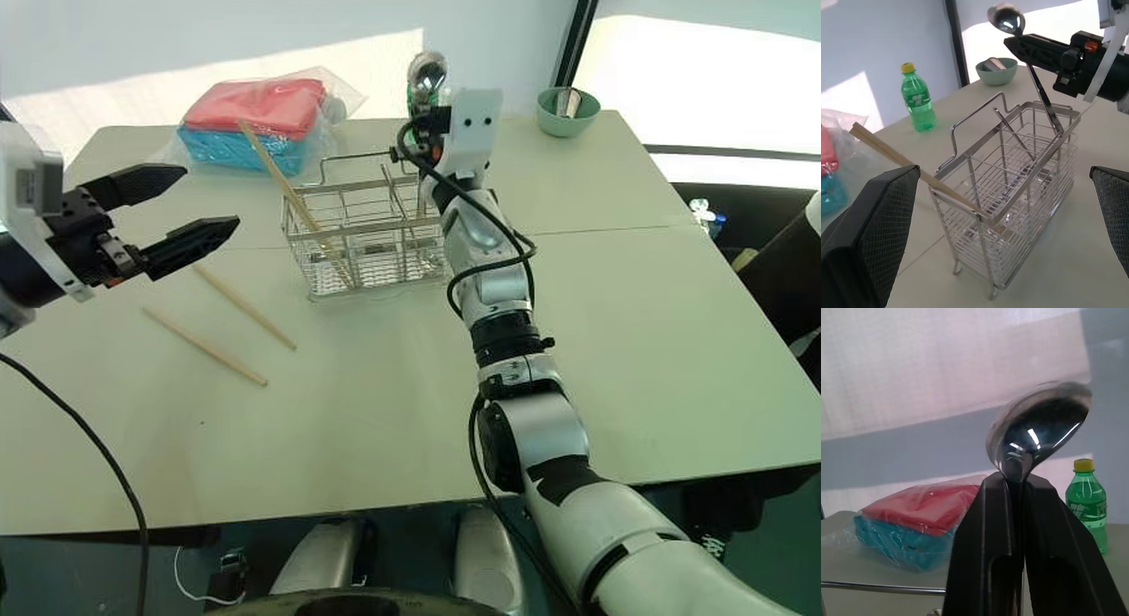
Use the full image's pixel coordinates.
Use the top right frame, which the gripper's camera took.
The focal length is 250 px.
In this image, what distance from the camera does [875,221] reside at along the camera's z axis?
0.064m

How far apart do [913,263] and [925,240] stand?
0.036 metres

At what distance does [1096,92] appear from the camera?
24.0 cm

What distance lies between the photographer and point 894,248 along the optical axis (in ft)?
0.244

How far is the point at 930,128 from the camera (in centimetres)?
62.8

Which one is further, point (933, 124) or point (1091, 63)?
point (933, 124)

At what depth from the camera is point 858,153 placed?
50.2 centimetres

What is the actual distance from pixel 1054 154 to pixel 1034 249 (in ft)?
0.420

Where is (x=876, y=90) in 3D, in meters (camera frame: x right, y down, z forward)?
(-0.326, -0.212, 0.852)

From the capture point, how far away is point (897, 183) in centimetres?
8.0

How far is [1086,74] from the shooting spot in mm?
240

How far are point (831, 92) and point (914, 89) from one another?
0.355m

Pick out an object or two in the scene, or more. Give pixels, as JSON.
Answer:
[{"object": "metal spoon", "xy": [1038, 86]}]

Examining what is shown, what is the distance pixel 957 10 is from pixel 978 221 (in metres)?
0.954

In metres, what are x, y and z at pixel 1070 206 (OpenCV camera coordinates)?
(0.142, 0.078, 0.368)

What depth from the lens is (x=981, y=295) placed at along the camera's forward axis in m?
0.291

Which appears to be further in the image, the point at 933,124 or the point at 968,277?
the point at 933,124

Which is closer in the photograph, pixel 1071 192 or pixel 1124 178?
pixel 1124 178
